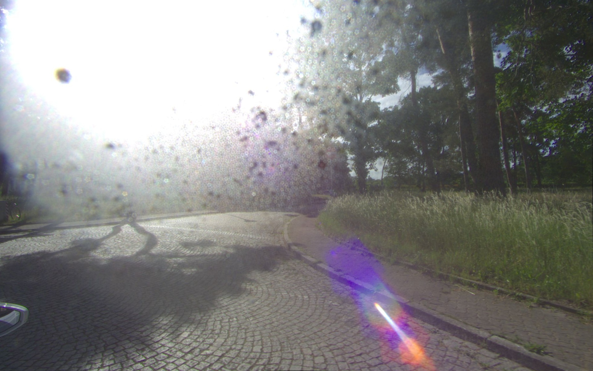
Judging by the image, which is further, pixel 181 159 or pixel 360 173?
pixel 181 159

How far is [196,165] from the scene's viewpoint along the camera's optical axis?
39630 mm

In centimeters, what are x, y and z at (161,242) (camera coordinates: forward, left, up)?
(901, 401, -146)

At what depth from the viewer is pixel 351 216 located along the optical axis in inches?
368

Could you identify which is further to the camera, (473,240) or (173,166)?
(173,166)

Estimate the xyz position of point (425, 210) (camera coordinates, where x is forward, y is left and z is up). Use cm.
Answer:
(798, -338, -48)

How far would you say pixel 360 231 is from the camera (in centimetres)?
847

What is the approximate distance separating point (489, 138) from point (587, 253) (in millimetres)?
6003

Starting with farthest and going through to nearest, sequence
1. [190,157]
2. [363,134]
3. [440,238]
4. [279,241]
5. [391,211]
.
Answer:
[190,157] > [363,134] > [279,241] > [391,211] > [440,238]

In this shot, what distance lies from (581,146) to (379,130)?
8.30 metres

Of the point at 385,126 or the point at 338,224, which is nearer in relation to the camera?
the point at 338,224

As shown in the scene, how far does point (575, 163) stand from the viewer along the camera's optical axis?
48.3ft

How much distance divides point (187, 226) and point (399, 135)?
38.0 ft

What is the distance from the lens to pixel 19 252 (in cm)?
739

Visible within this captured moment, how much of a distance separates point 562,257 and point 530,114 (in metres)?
42.6

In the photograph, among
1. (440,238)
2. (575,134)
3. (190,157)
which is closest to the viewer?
(440,238)

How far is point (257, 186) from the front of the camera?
49.1m

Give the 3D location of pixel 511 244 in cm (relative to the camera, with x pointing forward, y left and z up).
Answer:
(521, -369, -88)

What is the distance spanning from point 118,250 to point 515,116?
44.2 metres

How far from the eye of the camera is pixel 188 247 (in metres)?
8.24

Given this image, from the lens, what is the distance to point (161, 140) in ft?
141

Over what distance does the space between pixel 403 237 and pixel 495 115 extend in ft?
18.5

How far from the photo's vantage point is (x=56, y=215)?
1518 centimetres
